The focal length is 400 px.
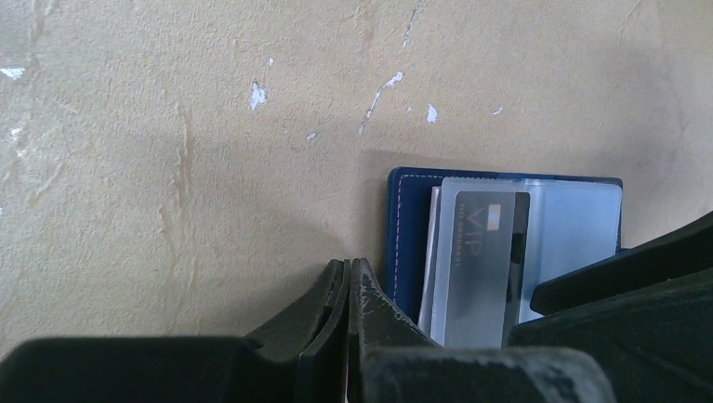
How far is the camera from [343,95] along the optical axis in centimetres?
14.8

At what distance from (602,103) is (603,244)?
0.251 ft

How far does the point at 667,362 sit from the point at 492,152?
0.103 metres

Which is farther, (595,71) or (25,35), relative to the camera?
(595,71)

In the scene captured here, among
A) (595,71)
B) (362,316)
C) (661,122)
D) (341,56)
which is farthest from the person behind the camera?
(661,122)

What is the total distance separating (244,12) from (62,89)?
5.7cm

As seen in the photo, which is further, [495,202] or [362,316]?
[495,202]

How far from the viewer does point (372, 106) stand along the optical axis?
6.02 inches

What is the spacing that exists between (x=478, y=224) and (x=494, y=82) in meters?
0.066

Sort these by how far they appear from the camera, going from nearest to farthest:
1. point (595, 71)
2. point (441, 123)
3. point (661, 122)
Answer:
point (441, 123), point (595, 71), point (661, 122)

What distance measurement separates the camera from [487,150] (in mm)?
179

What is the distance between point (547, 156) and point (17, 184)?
0.679 ft

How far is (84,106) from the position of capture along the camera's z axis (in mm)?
115

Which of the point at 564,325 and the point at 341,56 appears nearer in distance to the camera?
the point at 564,325

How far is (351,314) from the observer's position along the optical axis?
0.302ft

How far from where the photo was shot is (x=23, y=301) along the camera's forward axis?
11.4cm

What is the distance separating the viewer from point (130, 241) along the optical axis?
4.85 inches

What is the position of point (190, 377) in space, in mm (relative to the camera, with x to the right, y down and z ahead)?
(-13, 14, 31)

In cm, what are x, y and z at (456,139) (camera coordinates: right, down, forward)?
(4.3, -2.7, 17.1)

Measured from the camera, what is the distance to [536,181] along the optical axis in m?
0.181

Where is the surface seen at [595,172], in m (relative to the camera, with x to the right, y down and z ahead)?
(0.131, -0.016, 0.213)

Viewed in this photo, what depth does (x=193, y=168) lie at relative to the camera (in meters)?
0.129

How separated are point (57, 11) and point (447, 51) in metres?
0.132
